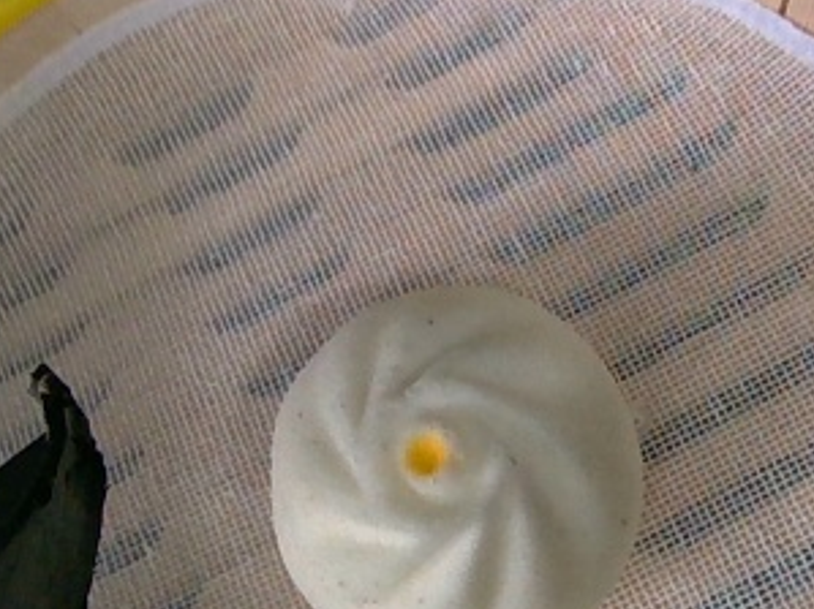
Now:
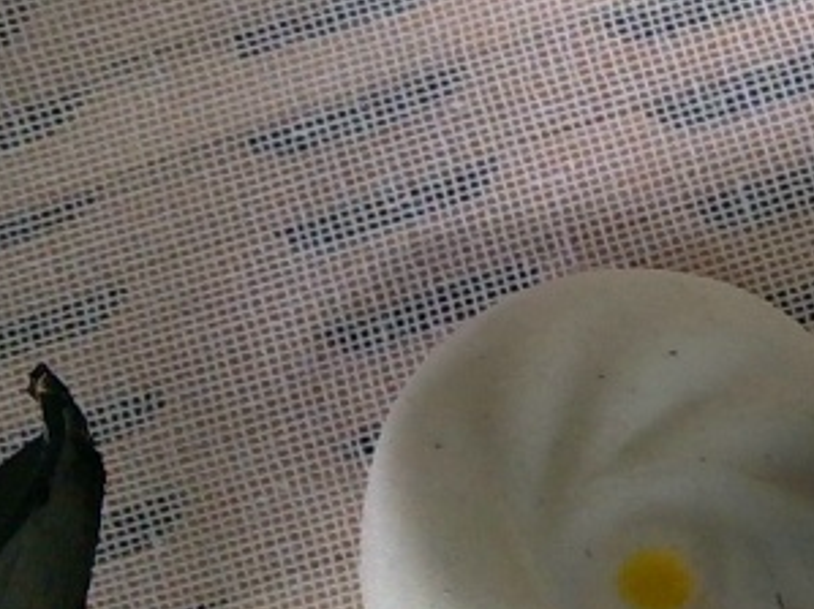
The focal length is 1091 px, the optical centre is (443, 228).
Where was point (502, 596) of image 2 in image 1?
[339, 488]
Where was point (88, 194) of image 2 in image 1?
[80, 322]
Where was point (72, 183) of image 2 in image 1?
[68, 317]
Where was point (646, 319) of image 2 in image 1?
[417, 308]
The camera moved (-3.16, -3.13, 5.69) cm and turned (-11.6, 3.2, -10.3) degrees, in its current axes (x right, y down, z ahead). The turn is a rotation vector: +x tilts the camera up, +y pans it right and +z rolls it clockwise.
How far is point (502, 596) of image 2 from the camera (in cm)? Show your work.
Match in image 1: (339, 488)
Lens distortion: small
Without the rotation = (339, 488) rotated by (11.6, -3.2, 10.3) degrees = (256, 237)
Disparity in y = 237 - 596 = -359 px
Pixels from centre = 237 - 228 = 9 px
Depth = (focal length * move down - pixels from centre * move ahead) / disparity = (1091 * (-3.13) - 9 * 5.69) / (-359) = (-3414.83 - 51.21) / (-359) = -3466.04 / (-359) = 9.7 cm
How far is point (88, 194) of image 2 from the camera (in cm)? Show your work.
Match in image 1: (80, 322)
Lens distortion: small
Without the rotation = (80, 322) rotated by (11.6, -3.2, 10.3) degrees = (16, 27)
Disparity in y = 27 - 194 = -167 px
Pixels from centre = 27 - 228 = -201 px
Depth = (focal length * move down - pixels from centre * move ahead) / disparity = (1091 * (-3.13) - (-201) * 5.69) / (-167) = (-3414.83 - (-1143.69)) / (-167) = -2271.14 / (-167) = 13.6 cm
